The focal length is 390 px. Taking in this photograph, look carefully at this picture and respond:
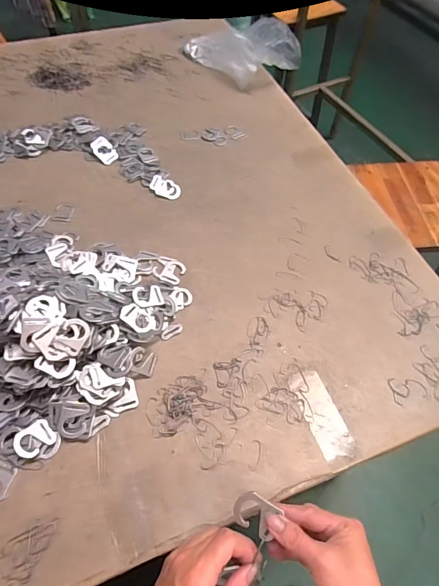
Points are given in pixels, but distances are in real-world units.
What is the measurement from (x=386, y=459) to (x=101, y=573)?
103.2 centimetres

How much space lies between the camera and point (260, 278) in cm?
64.4

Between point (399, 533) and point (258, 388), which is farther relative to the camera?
point (399, 533)

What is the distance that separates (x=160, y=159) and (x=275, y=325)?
0.427 m

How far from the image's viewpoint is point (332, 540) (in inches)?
13.23

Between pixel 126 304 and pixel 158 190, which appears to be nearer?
pixel 126 304

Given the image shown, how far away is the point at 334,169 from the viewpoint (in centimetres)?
77.7

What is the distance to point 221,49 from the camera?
97.1 cm

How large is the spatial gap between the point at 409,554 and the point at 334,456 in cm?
90.3

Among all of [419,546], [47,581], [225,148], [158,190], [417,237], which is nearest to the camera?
[47,581]

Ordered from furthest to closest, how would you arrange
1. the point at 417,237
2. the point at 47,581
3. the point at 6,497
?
the point at 417,237, the point at 6,497, the point at 47,581

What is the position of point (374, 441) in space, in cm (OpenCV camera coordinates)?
(20.4, 19.5, 50.8)

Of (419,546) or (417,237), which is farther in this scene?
(419,546)

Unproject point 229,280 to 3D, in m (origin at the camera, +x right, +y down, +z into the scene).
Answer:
(0.016, -0.020, 0.641)

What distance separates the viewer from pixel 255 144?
2.700 feet

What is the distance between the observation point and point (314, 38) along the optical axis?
65.75 inches

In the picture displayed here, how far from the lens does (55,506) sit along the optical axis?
1.500ft

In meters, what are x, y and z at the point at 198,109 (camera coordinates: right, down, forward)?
(-0.048, -0.422, 0.890)

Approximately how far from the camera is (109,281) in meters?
0.607

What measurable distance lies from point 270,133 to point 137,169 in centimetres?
30.4

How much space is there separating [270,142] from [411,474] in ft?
3.514

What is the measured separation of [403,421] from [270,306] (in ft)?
0.800

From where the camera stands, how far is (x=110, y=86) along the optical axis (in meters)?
0.918
